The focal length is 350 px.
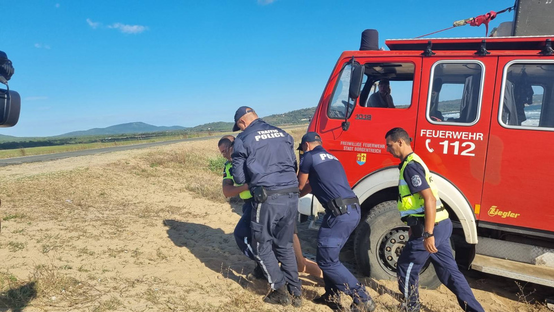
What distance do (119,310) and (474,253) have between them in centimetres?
383

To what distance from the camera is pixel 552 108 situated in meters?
3.53

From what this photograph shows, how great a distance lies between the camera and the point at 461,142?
3746mm

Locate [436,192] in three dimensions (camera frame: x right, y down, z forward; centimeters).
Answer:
(146, 34, 319)

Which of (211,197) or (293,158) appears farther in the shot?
(211,197)

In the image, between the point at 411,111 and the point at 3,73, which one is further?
the point at 411,111

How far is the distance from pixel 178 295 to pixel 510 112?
4.10 m

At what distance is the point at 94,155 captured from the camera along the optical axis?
16.8 meters

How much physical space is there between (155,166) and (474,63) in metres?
11.0

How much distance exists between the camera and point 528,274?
346cm

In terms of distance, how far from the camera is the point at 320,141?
3.82 m

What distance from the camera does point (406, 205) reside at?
3.28 m

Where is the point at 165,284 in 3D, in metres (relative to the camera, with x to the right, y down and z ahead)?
(-1.33, 1.53, 4.14)

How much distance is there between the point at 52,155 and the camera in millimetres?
22297

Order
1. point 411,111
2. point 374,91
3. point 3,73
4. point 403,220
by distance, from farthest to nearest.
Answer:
point 374,91
point 411,111
point 403,220
point 3,73

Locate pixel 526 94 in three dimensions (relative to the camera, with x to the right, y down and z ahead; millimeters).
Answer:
(2619, -646, 3631)

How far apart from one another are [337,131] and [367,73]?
3.30ft

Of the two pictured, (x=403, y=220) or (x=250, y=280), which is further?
(x=250, y=280)

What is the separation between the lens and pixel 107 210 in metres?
7.32

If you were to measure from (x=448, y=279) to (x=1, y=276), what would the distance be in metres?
4.92

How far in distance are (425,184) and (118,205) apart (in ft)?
22.8

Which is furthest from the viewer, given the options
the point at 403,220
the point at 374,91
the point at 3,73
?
the point at 374,91

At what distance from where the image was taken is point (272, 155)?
372 cm
